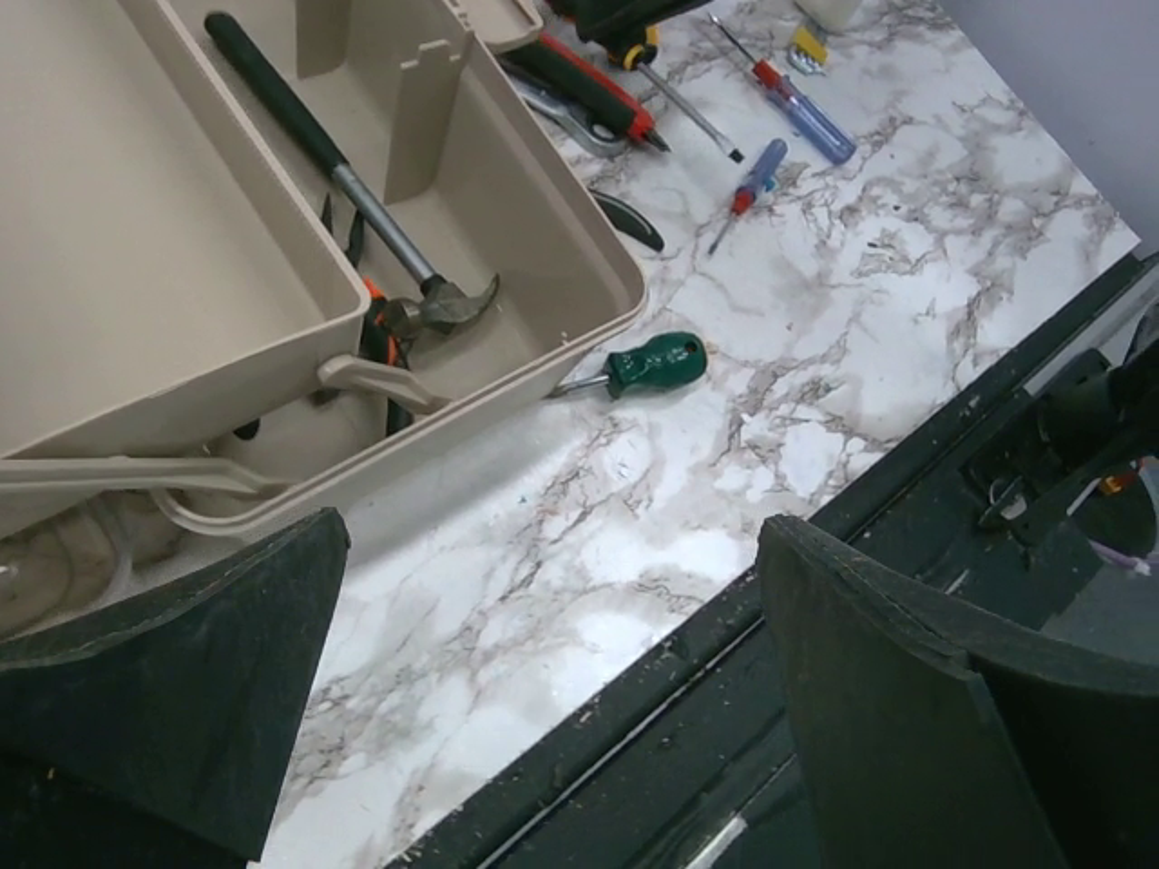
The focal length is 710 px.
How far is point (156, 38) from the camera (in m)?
0.247
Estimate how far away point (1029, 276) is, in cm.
58.6
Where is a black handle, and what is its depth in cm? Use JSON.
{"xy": [276, 85], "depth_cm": 39.9}
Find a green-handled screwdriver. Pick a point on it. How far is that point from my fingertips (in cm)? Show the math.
Where the fingertips would meet: at (554, 532), depth: about 14.9 cm
Green-handled screwdriver: at (665, 362), depth: about 40.8 cm
Forward = object depth - fingertip depth = 40.8 - 14.9 = 25.9 cm
Right of the fingertips: about 5.3 cm
Down from the fingertips: about -6.5 cm
Total distance = sqrt(forward^2 + right^2 + down^2) = sqrt(25.9^2 + 5.3^2 + (-6.5)^2) = 27.2 cm
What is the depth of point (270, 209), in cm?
23.8
